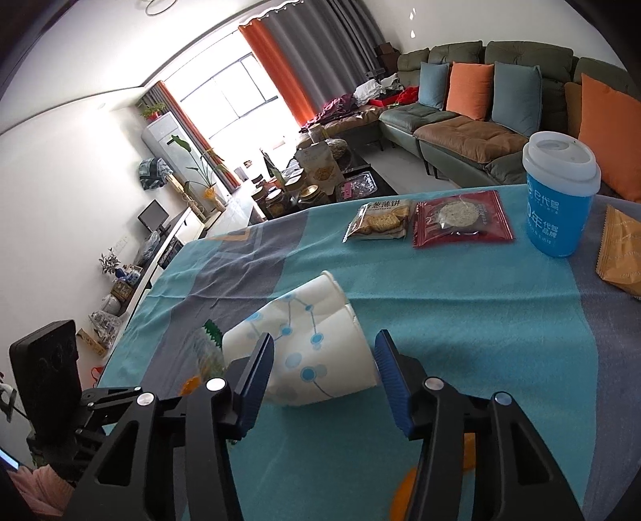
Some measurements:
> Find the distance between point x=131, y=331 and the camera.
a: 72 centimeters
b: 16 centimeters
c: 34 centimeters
c
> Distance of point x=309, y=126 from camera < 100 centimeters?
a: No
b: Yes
a
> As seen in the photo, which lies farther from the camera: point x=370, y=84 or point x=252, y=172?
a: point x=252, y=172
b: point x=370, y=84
a
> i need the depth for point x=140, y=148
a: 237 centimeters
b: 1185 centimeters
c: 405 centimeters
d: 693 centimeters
a
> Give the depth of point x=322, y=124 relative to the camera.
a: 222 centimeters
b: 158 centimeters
a
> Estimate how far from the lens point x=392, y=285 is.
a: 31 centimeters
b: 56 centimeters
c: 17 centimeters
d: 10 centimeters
c
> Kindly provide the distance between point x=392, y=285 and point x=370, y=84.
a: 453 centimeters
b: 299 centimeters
b
